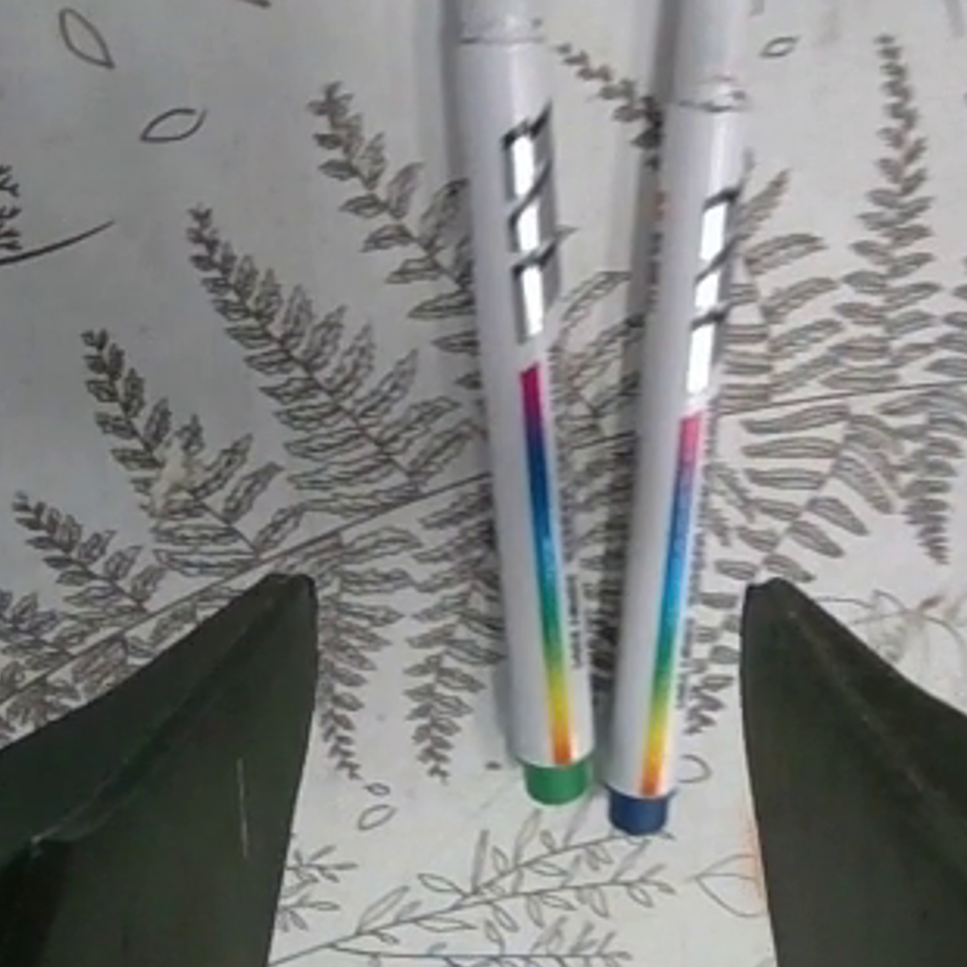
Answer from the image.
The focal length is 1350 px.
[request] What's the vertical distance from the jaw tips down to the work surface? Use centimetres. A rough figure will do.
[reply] 3
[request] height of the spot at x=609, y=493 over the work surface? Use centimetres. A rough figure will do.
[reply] 0
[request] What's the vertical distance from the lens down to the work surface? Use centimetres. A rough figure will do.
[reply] 15
